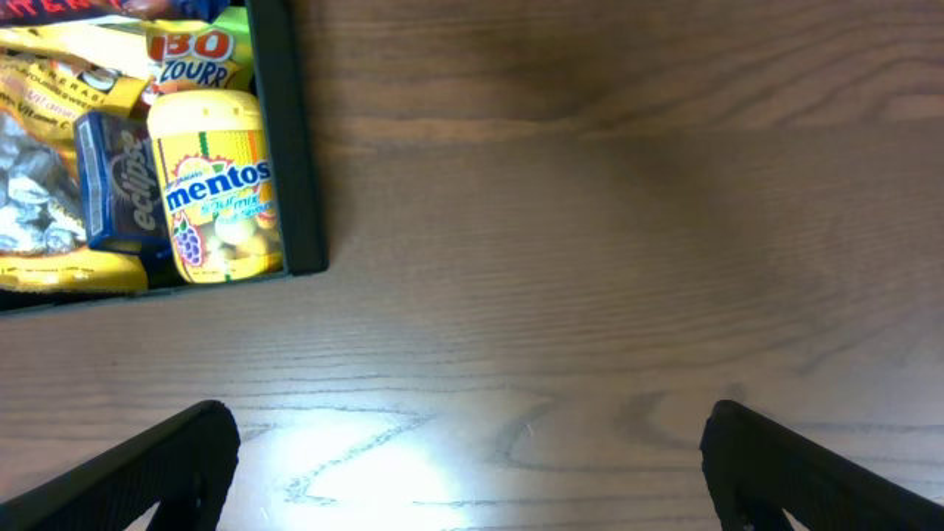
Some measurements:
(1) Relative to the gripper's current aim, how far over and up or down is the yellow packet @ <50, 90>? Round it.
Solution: Move the gripper 22 cm left and 5 cm up.
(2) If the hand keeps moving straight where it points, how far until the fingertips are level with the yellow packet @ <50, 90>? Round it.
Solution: Still 19 cm.
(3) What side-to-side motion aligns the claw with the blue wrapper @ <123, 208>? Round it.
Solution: About 18 cm left.
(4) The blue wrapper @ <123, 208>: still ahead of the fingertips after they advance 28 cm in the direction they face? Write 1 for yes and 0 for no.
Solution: 0
